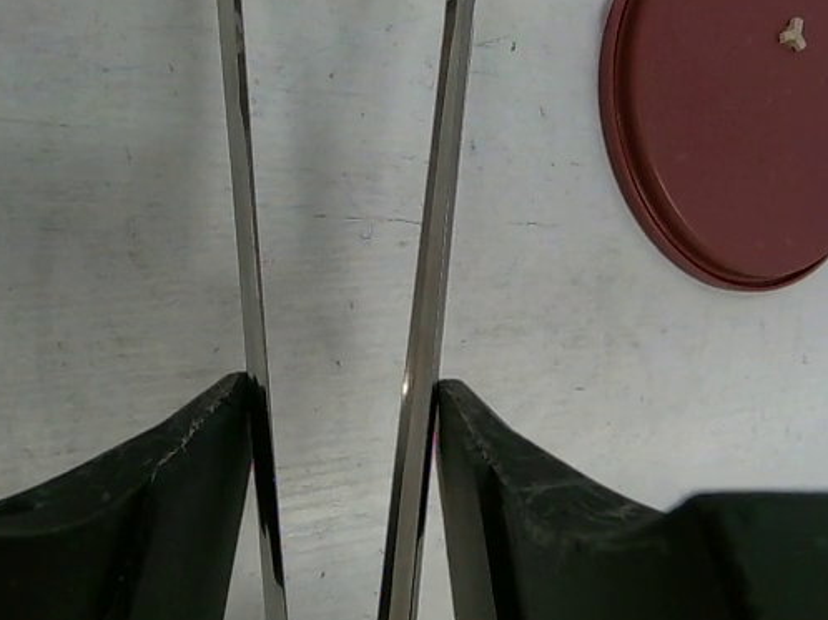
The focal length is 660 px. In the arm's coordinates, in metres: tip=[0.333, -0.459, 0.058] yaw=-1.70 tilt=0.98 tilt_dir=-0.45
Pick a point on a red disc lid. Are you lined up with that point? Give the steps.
Red disc lid: at (739, 88)
Going straight down, the gripper lands at: (287, 381)
Error right in the picture ≈ 0.165 m
Error up in the picture ≈ 0.104 m
Picture right, in the arm's axes = (cos(yaw), sin(yaw)) = (cos(-1.70), sin(-1.70)) = (-0.129, -0.992)
Picture up, in the arm's axes = (-sin(yaw), cos(yaw)) = (0.992, -0.129)
Move = error right × picture right + error up × picture up = 0.165 × (-0.129, -0.992) + 0.104 × (0.992, -0.129) = (0.082, -0.177) m
New position = tip + move = (0.333, -0.459) + (0.082, -0.177) = (0.415, -0.636) m
Length of the move = √(0.082² + (-0.177)²) = 0.195 m
Lined up (within 0.02 m)? 0.195 ≥ 0.02, so no
